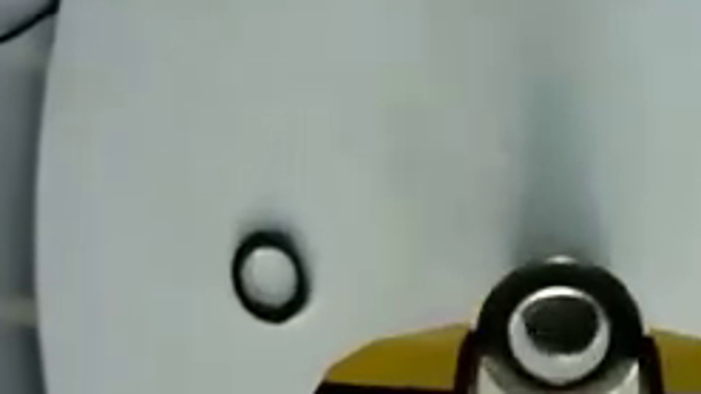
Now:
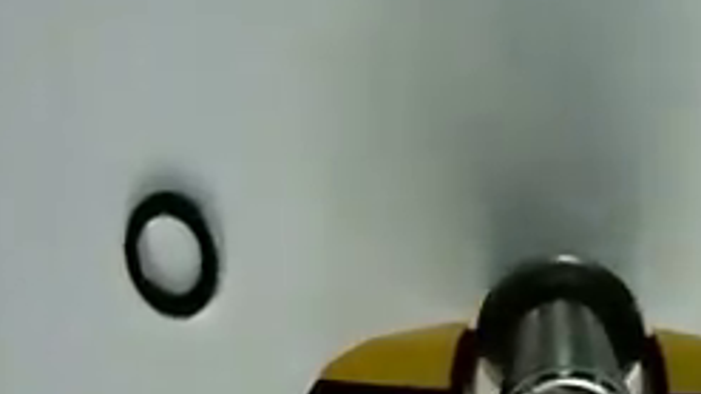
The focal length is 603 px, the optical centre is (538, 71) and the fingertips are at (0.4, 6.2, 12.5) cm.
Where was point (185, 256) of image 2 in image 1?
[282, 277]
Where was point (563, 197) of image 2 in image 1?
[565, 213]
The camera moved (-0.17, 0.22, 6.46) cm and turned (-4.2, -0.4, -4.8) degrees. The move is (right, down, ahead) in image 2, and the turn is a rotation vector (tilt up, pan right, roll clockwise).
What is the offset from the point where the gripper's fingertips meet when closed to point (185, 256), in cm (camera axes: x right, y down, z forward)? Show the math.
Match in image 1: (282, 277)
Lens distortion: too large to triangulate
Estimated depth ≈ 13.7 cm
Right of the camera ≈ -9.5 cm
Down from the camera ≈ 5.0 cm
Offset = (right, down, depth) - fingertips = (-9.5, 5.0, 13.7) - (0.4, 6.2, 12.5) = (-9.9, -1.2, 1.2) cm
If I closed now, would that point be between the fingertips? no
